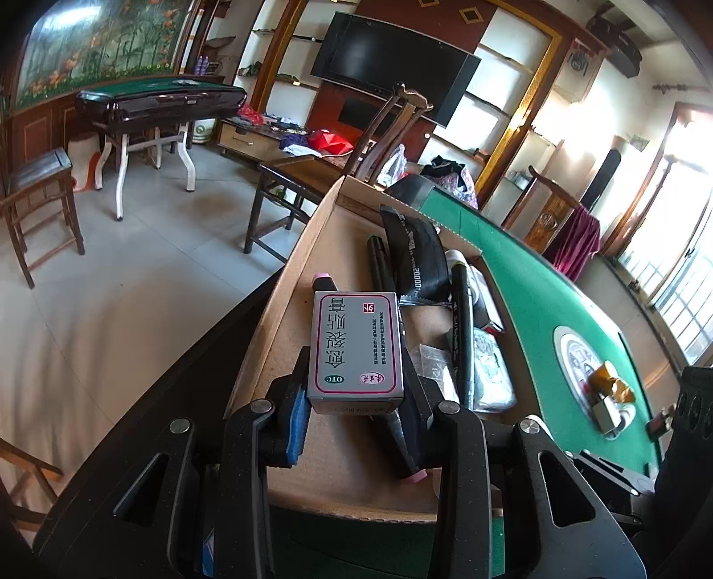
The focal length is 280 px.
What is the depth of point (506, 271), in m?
0.434
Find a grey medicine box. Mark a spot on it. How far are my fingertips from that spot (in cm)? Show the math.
Where the fingertips would meet: at (352, 363), depth ≈ 13.1 cm
Grey medicine box: at (357, 352), depth ≈ 9.6 cm
Forward = object depth - fingertip depth = 9.6 - 13.1 = -3.5 cm
Right of the fingertips ≈ 0.2 cm
Down from the fingertips ≈ -1.3 cm
Distance = sqrt(forward^2 + right^2 + down^2) = sqrt((-3.5)^2 + 0.2^2 + (-1.3)^2) = 3.7 cm
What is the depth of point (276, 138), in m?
1.902
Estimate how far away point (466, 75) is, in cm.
142.7
